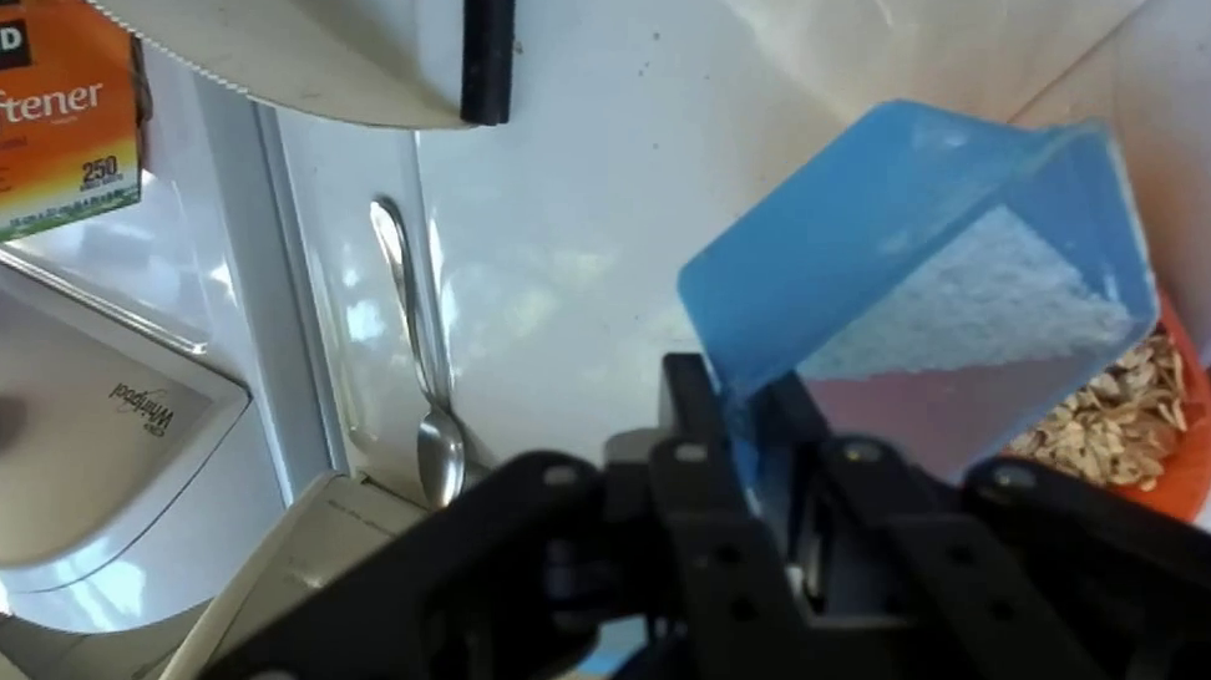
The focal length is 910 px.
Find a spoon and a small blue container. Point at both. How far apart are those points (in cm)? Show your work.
Spoon: at (440, 439), depth ≈ 45.5 cm
Small blue container: at (927, 277), depth ≈ 15.1 cm
Offset in the image plane ≈ 13.7 cm
Depth offset = 45.5 − 15.1 = 30.4 cm
Straight-line distance = √(offset in the image plane² + depth offset²) = √(13.7² + 30.4²) = 33.3 cm
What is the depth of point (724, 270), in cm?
17.2
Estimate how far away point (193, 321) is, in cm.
57.9
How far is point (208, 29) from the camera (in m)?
0.360
